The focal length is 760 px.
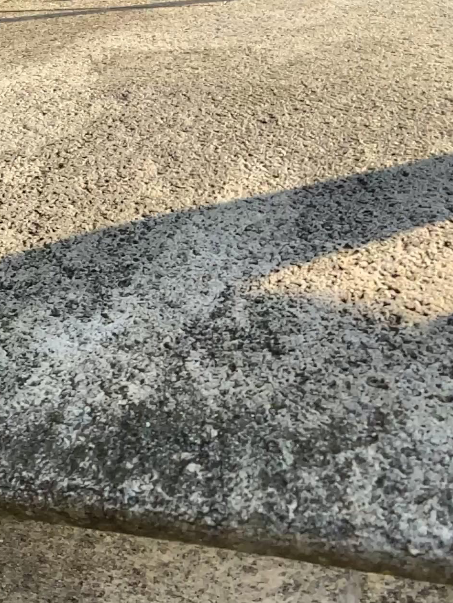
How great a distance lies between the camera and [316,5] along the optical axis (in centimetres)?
152

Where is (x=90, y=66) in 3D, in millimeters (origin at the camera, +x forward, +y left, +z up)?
(1178, 208, 359)

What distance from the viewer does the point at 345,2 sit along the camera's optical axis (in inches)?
60.1

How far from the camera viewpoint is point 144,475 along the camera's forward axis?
1.47 feet

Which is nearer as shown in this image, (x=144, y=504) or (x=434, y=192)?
(x=144, y=504)

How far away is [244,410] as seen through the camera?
0.49 meters

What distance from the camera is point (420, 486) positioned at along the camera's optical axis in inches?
16.6

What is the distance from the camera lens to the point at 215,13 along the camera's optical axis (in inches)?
59.9

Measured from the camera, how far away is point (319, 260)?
0.63 m

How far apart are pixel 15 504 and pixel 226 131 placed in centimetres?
55

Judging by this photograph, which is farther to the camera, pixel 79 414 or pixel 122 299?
pixel 122 299

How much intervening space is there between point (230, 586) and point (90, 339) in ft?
0.79

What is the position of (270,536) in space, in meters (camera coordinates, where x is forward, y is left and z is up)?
(0.41, -0.02, -0.13)

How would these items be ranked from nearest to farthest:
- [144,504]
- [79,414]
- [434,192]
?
[144,504] → [79,414] → [434,192]

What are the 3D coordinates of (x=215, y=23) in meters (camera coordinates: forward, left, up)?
(1.43, 0.02, 0.51)

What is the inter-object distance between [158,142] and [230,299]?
341mm

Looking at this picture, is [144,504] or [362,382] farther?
[362,382]

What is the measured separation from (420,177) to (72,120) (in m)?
0.45

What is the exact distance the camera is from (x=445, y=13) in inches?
53.4

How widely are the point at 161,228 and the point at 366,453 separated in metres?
0.33

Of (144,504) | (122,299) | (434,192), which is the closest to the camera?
(144,504)

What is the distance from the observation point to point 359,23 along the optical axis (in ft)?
4.33

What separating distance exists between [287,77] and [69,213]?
1.42 ft
